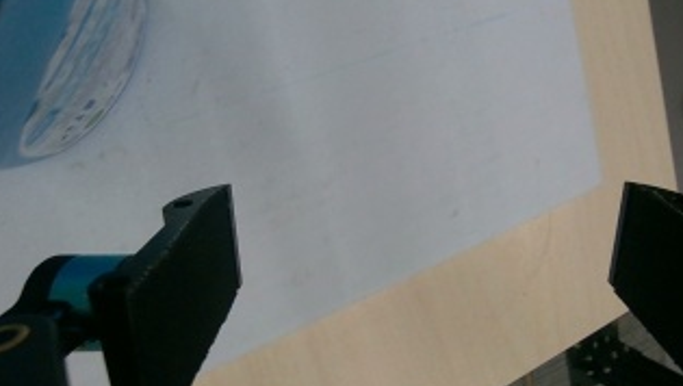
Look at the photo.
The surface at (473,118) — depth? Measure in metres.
About 0.276 m from the camera.
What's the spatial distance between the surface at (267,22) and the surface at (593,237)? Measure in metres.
Close to 0.278 m.
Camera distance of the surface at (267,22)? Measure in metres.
Approximately 0.233 m.
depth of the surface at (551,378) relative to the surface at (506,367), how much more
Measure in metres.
Approximately 0.858 m.
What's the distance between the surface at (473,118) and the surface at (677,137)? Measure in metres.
It's about 1.510 m.
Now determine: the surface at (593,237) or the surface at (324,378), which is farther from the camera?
The surface at (593,237) is more distant.
